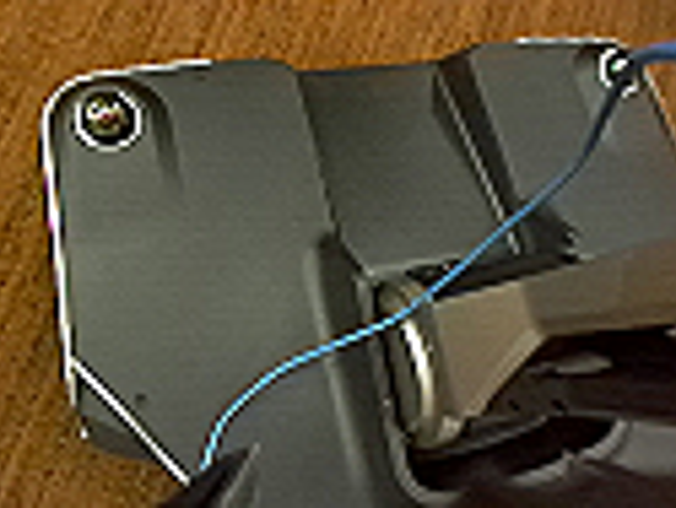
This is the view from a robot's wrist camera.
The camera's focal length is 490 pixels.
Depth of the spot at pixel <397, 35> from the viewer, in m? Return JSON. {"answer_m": 0.829}
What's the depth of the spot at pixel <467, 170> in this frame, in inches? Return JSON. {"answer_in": 20.5}
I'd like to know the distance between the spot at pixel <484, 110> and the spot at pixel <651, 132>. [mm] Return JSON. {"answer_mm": 201}
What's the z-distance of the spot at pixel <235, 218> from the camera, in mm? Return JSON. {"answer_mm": 413}
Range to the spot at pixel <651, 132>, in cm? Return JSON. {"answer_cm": 55.3}
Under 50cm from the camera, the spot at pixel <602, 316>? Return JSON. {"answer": true}
